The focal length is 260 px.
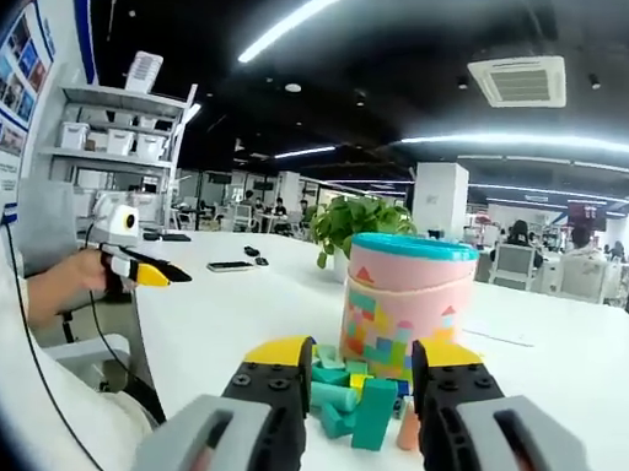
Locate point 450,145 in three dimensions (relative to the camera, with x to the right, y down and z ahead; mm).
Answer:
(2609, -1771, 4312)

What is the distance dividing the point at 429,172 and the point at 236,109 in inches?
157.19

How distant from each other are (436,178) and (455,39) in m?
3.405

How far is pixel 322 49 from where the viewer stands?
2285 millimetres

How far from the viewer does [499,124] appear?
9.137 ft

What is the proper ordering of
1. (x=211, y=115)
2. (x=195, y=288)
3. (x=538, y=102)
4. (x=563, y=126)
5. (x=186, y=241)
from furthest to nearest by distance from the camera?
(x=211, y=115) → (x=563, y=126) → (x=538, y=102) → (x=186, y=241) → (x=195, y=288)

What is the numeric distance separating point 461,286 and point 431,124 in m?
4.024

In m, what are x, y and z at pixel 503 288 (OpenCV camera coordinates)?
(0.797, 0.244, 0.877)

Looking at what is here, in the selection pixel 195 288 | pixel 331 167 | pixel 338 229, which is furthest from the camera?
pixel 331 167

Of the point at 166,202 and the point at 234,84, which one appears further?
the point at 234,84

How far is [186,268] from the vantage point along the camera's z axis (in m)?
0.793

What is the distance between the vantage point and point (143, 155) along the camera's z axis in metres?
1.898

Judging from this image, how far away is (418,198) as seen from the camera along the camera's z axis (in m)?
4.932

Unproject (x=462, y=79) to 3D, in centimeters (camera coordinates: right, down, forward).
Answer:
(157.8, -174.6, 211.7)

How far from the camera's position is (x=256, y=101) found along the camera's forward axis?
3.768m

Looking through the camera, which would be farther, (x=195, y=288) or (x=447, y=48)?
(x=447, y=48)

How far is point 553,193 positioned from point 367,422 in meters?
6.638

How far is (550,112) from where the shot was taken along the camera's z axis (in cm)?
193.2

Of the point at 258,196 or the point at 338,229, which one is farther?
the point at 258,196

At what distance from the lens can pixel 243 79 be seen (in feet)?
10.148

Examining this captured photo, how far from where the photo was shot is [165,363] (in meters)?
0.288

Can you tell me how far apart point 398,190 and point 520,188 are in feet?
9.843

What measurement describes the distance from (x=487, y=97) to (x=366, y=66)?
4.630 feet
